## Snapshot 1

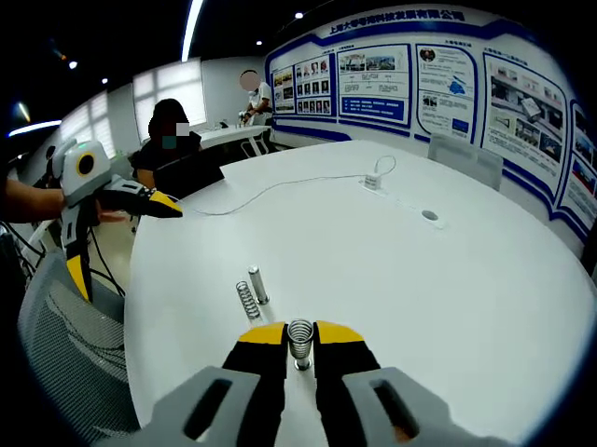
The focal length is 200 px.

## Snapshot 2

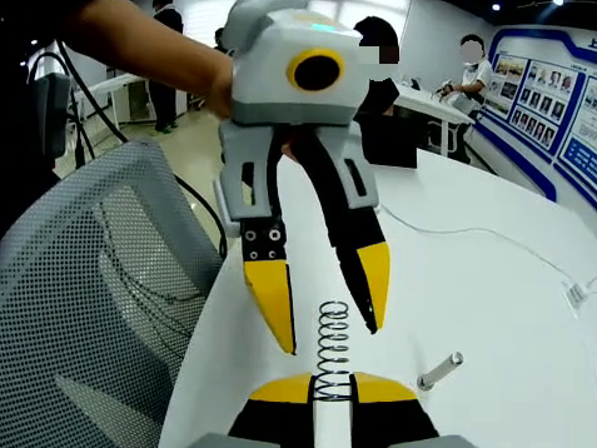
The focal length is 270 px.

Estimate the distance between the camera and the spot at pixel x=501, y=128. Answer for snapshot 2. 274.3 cm
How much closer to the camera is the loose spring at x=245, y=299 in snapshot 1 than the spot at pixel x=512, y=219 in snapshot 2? 24.2 cm
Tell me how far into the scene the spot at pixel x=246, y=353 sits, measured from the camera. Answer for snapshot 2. 21.0 cm
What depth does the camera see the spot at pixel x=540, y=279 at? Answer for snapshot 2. 31.1 cm
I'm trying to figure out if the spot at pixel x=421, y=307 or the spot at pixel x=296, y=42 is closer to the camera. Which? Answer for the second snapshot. the spot at pixel x=296, y=42
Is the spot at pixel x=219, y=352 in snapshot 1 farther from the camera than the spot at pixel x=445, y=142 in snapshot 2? no
